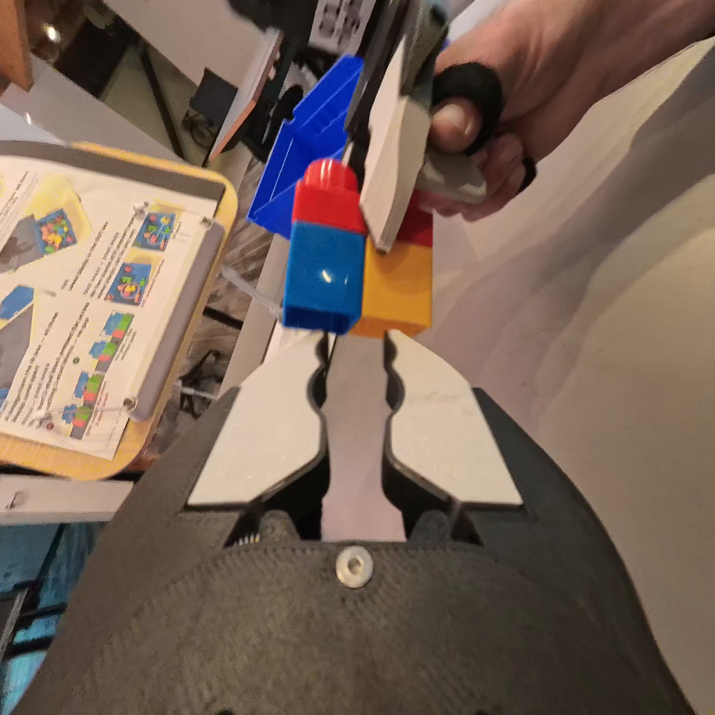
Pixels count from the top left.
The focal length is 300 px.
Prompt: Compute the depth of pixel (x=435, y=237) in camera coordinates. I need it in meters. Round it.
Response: About 0.32 meters.

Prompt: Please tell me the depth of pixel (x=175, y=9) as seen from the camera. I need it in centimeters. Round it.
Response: About 476 centimeters.

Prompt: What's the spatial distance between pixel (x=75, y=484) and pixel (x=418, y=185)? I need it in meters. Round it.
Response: About 4.39 meters.

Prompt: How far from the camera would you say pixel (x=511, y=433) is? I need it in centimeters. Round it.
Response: About 8 centimeters.

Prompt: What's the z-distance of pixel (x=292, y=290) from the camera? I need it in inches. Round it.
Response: About 5 inches.

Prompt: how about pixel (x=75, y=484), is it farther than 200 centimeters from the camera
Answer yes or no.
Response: Yes.

